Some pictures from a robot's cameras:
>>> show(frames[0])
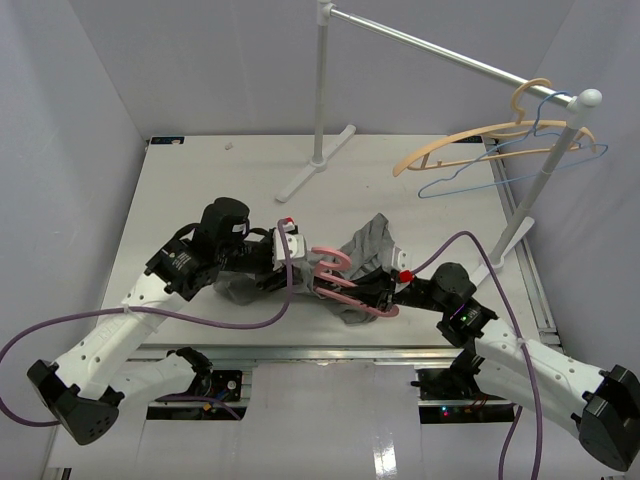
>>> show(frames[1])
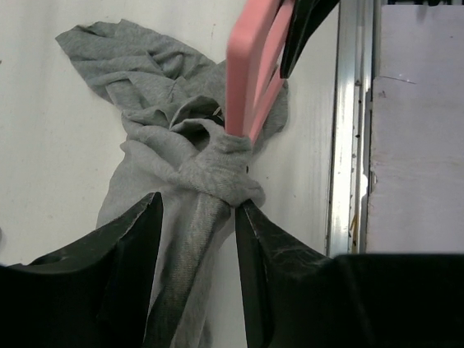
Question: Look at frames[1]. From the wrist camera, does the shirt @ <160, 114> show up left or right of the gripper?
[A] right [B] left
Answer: B

